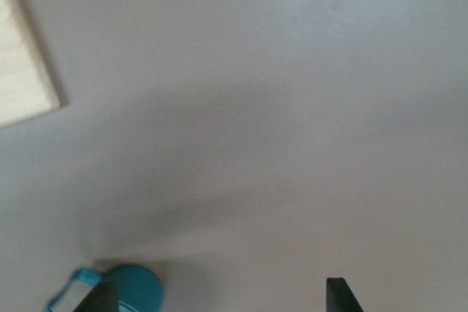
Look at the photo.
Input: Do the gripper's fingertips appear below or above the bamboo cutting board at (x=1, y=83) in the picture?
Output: below
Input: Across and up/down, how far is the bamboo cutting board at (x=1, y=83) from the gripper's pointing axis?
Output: left: 224 mm, up: 109 mm
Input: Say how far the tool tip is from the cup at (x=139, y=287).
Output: 240 mm
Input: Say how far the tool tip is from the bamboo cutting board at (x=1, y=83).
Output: 314 mm
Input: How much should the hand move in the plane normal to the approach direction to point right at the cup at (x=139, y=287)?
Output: left: 99 mm, down: 100 mm
